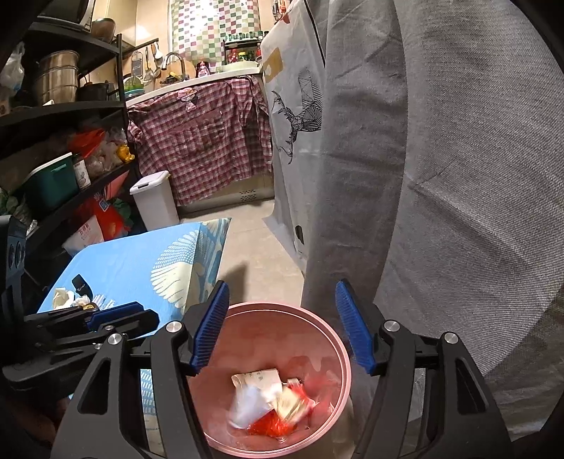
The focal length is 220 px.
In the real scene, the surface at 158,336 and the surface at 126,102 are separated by 139.3 centimeters, point to point.
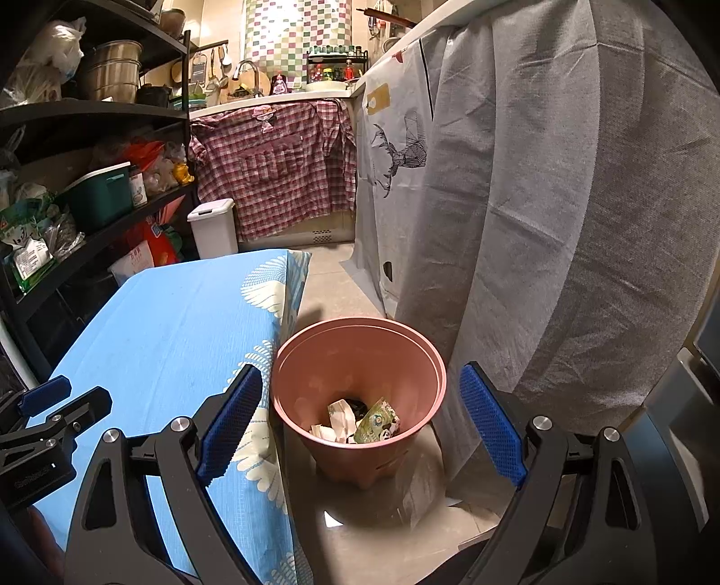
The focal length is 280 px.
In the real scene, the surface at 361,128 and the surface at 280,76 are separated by 99.5 centimeters, point to point.
